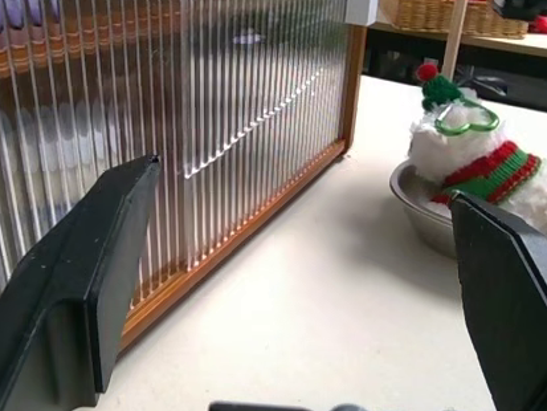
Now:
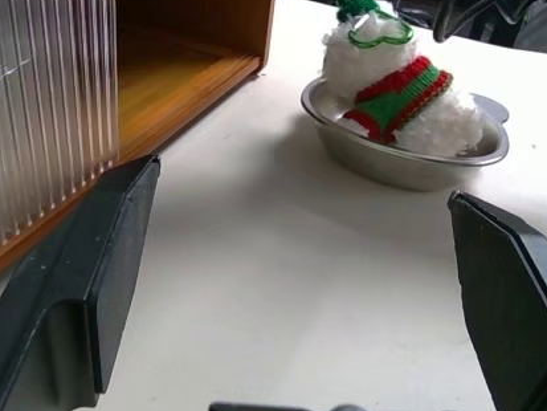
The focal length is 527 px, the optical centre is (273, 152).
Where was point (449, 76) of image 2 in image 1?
[537, 160]
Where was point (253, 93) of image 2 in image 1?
[340, 176]
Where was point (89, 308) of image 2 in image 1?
on the gripper
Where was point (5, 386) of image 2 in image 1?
on the gripper
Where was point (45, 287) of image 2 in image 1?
on the gripper
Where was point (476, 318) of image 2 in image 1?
on the gripper
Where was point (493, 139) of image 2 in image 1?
out of view
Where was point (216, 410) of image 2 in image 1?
on the gripper
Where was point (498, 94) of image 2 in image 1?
out of view
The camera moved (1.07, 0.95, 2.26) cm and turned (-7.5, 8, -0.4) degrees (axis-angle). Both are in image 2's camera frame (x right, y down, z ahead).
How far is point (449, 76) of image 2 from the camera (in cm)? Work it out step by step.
Same point in image 1: (537, 160)
Lens distortion: small
Corrected for the turn = (537, 160) rotated by (7.5, -8, 0.4) degrees = (452, 94)
Parallax in y = 94 − 76 = 18 px
Pixels from centre = 94 − 152 = -58 px
Depth = (focal length × move down − pixels from centre × move ahead) / parallax = (527 × 0.95 − (-58) × 2.26) / 18 = (500.65 − (-131.08)) / 18 = 631.73 / 18 = 35.1 cm
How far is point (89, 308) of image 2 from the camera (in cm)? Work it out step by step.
Same point in image 1: it moves with the camera, so can't triangulate
Estimated depth ≈ 6.7 cm
